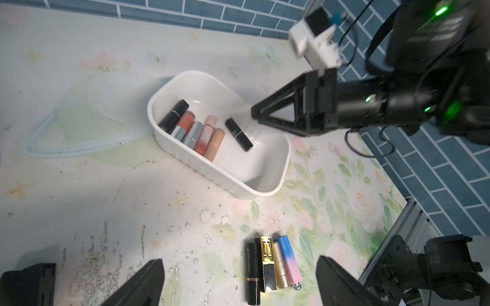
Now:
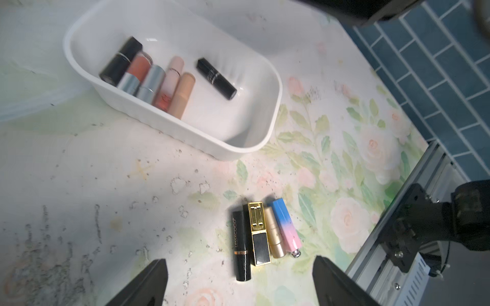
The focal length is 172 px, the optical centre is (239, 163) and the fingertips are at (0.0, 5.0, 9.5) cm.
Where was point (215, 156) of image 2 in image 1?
[235, 195]
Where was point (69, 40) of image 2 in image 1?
[153, 100]
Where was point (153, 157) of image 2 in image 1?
[188, 191]
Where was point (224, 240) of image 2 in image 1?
[239, 267]
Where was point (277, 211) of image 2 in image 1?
[283, 246]
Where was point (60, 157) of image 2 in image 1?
[121, 184]
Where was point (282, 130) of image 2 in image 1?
[287, 178]
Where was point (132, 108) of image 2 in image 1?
[179, 151]
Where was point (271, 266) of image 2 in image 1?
[275, 296]
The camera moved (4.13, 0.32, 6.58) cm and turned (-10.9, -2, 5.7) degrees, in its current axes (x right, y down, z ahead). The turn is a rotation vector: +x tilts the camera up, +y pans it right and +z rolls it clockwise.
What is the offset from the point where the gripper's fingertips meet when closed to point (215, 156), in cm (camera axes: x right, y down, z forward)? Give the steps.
Match in image 1: (235, 195)
Lens distortion: small
Without the rotation = (235, 195) rotated by (10.9, 2, -5.7) degrees = (243, 162)
Disparity in x = 243 − 215 = 28 px
Pixels from centre = 243 − 239 = 4 px
Depth = (focal length × move right − pixels from centre × move ahead) / disparity = (172 × 4.13 − 4 × 6.58) / 28 = (710.36 − 26.32) / 28 = 684.04 / 28 = 24.4 cm
Right of the camera = (x − centre x) × depth / focal length = (215 − 239) × 24.4 / 172 = -3.4 cm
Down from the camera = (y − centre y) × depth / focal length = (156 − 163) × 24.4 / 172 = -1.0 cm
Offset = (right, down, depth) − fingertips = (-3.4, -1.0, 24.4) − (0.0, 5.0, 9.5) = (-3.4, -6.0, 14.9) cm
Between the fingers? no
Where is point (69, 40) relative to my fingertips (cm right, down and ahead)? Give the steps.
Match in image 1: (153, 100)
Lens distortion: small
Without the rotation = (153, 100) rotated by (10.9, 2, -5.7) degrees = (145, 71)
Disparity in x = 145 − 69 = 76 px
Pixels from centre = 145 − 239 = -94 px
Depth = (focal length × move right − pixels from centre × move ahead) / disparity = (172 × 4.13 − (-94) × 6.58) / 76 = (710.36 − (-618.52)) / 76 = 1328.88 / 76 = 17.5 cm
Right of the camera ≈ -17.3 cm
Down from the camera ≈ -11.8 cm
Offset = (right, down, depth) − fingertips = (-17.3, -11.8, 17.5) − (0.0, 5.0, 9.5) = (-17.3, -16.8, 8.0) cm
Between the fingers? no
